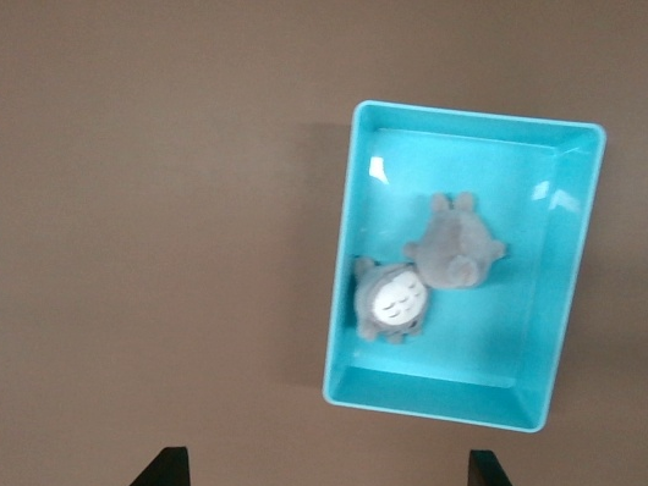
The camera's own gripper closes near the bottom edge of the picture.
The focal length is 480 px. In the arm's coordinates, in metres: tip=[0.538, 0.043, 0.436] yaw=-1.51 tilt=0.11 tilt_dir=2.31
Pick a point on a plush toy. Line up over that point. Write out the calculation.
Plush toy: at (456, 250)
Going straight down, the gripper lands at: (378, 301)
Error right in the image ≈ 0.080 m
Error up in the image ≈ 0.058 m
Image right, in the arm's axes = (cos(yaw), sin(yaw)) = (cos(-1.51), sin(-1.51)) = (0.061, -0.998)
Image up, in the arm's axes = (-sin(yaw), cos(yaw)) = (0.998, 0.061)
Move = error right × image right + error up × image up = 0.080 × (0.061, -0.998) + 0.058 × (0.998, 0.061) = (0.063, -0.076) m
Goal = tip + move = (0.538, 0.043) + (0.063, -0.076) = (0.601, -0.033) m
Distance to move = √(0.063² + (-0.076)²) = 0.099 m
Lined up already (within 0.02 m)? 0.099 ≥ 0.02, so no
